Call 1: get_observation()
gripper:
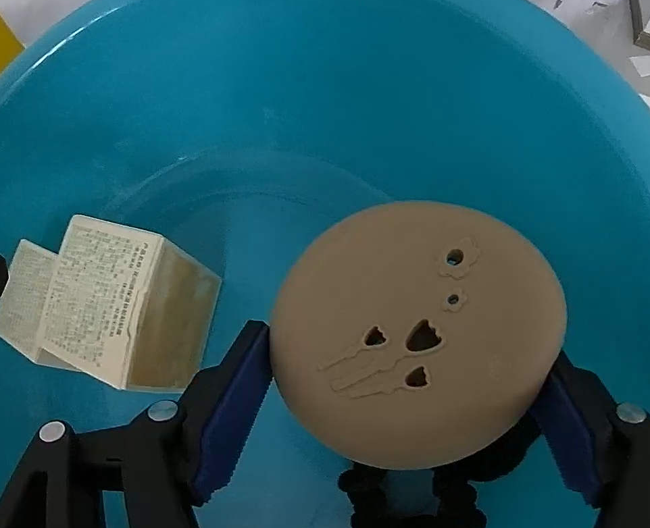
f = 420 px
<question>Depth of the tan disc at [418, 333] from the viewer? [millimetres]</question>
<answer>97 millimeters</answer>
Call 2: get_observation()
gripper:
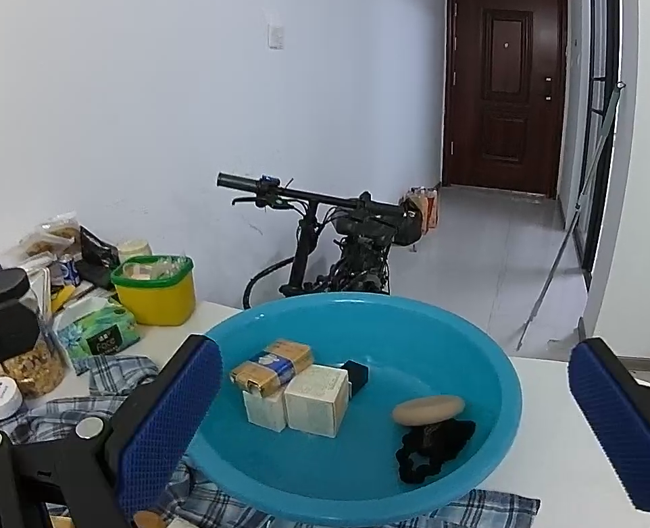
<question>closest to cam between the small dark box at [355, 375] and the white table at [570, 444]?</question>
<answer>the white table</answer>
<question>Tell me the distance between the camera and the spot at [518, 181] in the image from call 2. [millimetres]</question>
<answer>3792 millimeters</answer>
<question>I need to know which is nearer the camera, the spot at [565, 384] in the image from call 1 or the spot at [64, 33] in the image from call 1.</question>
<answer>the spot at [565, 384] in the image from call 1</answer>
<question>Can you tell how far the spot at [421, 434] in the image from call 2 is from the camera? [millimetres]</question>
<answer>399 millimeters</answer>
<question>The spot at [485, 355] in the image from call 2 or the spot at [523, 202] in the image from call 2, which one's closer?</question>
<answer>the spot at [485, 355] in the image from call 2</answer>
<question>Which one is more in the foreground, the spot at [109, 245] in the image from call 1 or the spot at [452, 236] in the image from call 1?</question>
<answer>the spot at [452, 236] in the image from call 1</answer>
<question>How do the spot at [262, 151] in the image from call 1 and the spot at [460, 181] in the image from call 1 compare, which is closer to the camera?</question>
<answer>the spot at [460, 181] in the image from call 1</answer>
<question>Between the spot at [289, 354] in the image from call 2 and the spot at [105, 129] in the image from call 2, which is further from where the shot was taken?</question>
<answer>the spot at [105, 129] in the image from call 2</answer>
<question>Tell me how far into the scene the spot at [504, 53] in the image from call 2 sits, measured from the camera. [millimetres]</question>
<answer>3312 millimeters</answer>
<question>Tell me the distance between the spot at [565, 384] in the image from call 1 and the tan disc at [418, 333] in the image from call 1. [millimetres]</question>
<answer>37 millimeters</answer>
